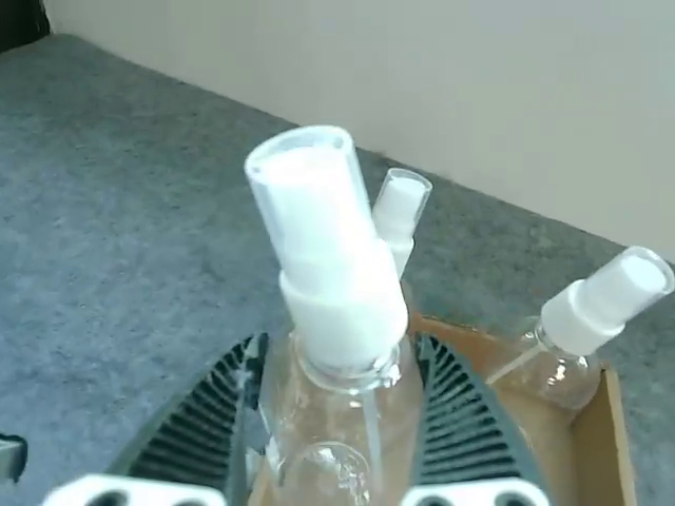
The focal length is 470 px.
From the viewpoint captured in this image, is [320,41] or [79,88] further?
[79,88]

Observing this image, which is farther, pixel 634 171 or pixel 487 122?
pixel 487 122

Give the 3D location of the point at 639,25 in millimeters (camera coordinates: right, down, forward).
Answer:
(175, -137, 285)

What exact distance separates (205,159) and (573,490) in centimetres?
36.5

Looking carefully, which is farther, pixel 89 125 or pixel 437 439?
pixel 89 125

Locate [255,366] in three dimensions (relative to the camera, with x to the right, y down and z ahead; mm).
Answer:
(-22, 26, 110)

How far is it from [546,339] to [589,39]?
223 millimetres

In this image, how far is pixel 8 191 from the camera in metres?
0.38

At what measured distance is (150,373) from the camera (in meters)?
0.28

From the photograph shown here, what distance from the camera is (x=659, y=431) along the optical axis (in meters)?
0.27

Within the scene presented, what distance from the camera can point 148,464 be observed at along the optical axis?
0.08 meters

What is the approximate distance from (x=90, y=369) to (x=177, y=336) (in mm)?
50

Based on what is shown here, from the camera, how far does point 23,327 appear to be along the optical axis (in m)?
0.29

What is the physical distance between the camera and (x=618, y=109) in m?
0.32

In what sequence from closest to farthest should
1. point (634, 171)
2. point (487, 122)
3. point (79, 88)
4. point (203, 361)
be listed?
point (203, 361) < point (634, 171) < point (487, 122) < point (79, 88)

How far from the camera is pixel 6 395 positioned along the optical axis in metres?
0.26

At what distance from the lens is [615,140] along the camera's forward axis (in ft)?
1.09

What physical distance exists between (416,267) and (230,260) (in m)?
0.13

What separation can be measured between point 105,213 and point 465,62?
0.973ft

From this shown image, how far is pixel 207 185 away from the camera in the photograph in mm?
400

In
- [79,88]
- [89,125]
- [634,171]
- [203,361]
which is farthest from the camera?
[79,88]

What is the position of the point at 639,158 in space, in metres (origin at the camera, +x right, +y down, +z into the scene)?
(0.201, -0.066, 0.330)

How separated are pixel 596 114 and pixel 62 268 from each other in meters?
0.38
